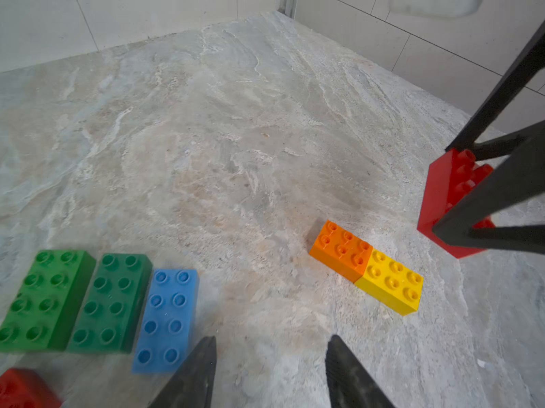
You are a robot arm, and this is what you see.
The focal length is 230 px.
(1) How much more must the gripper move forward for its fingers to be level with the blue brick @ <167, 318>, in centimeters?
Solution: 4.5cm
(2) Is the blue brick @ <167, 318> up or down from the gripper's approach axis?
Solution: down
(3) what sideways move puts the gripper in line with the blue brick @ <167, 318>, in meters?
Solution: 0.070m left
